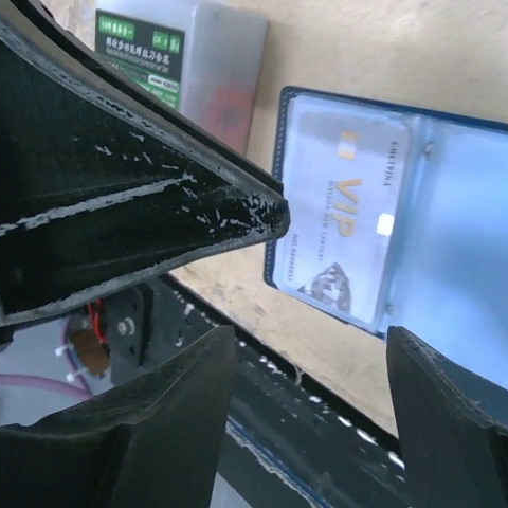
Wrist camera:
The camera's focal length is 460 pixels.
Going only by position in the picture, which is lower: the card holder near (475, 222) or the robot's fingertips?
The robot's fingertips.
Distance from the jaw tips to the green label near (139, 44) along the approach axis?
Approximately 140 mm.
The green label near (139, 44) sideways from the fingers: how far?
Left: 81 mm.
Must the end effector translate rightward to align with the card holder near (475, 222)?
Yes.
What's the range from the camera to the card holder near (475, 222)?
Approximately 167 mm.
